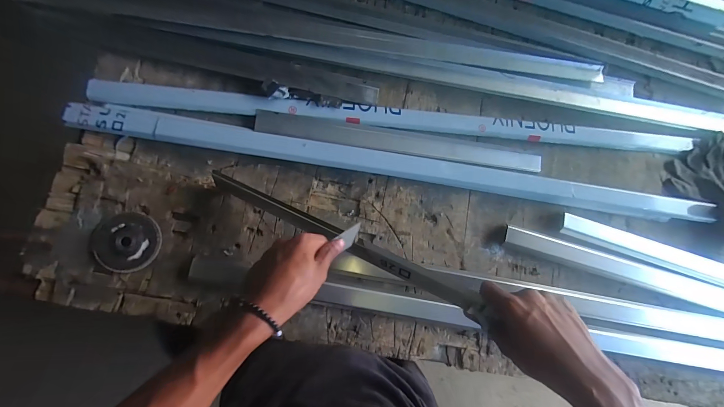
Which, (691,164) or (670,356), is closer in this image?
(691,164)

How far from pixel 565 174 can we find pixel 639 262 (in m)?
0.210

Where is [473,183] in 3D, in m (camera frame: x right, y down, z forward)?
(0.211, -0.037, 0.578)

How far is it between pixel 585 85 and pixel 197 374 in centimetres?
81.1

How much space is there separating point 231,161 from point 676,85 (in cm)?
94.4

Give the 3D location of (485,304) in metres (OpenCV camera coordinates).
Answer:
(0.144, 0.118, 0.357)

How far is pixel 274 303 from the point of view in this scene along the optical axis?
11.98 inches

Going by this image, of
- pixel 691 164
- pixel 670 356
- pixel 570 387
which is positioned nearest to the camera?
pixel 570 387

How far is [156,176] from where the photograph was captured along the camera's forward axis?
513mm

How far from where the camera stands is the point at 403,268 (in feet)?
1.326

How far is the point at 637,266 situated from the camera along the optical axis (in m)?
0.581

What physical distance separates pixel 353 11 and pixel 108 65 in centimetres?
44.5

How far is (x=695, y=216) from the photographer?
2.058 ft

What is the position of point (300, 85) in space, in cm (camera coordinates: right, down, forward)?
(-11.1, -21.3, 55.2)

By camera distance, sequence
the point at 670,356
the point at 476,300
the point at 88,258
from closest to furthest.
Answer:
the point at 476,300 < the point at 88,258 < the point at 670,356

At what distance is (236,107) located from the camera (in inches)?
21.18

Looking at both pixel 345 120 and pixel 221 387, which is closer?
pixel 221 387

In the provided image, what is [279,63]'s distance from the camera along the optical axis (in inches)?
21.44

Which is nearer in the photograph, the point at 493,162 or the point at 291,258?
the point at 291,258

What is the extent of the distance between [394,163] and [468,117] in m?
0.174

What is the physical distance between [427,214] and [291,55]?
379 mm

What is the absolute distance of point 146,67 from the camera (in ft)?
1.768

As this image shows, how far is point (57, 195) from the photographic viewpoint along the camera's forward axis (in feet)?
1.583
